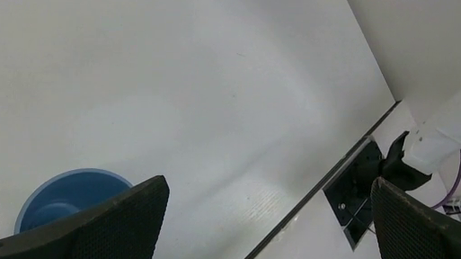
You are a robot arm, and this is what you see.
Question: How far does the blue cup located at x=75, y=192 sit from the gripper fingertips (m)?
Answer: 0.210m.

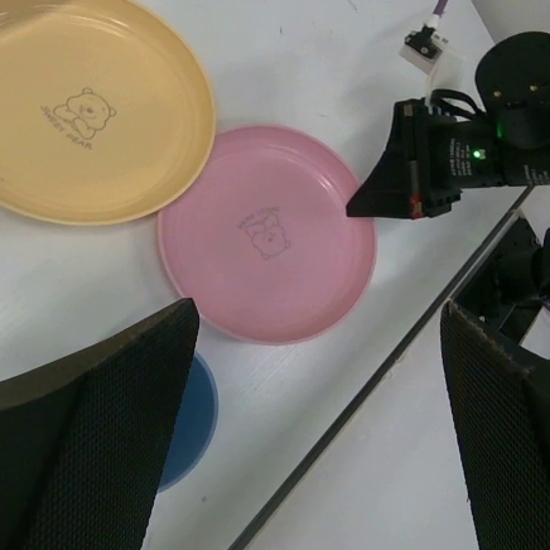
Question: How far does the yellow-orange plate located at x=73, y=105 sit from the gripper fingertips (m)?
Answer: 0.334m.

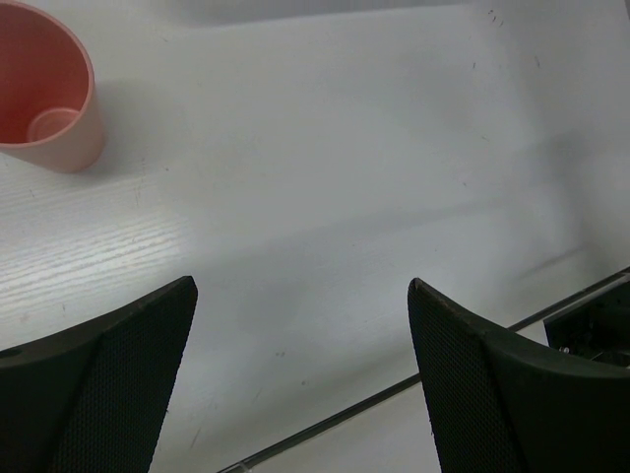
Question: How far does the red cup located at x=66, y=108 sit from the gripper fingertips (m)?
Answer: 0.305m.

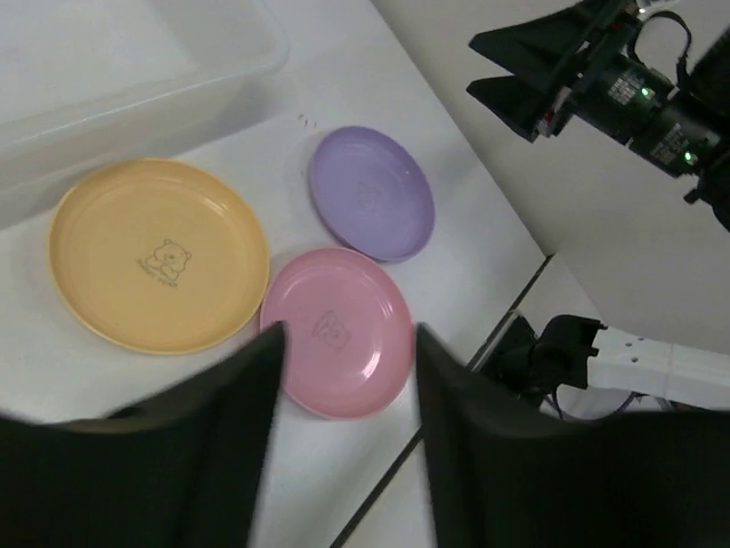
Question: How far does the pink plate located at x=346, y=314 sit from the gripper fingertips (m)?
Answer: 0.389m.

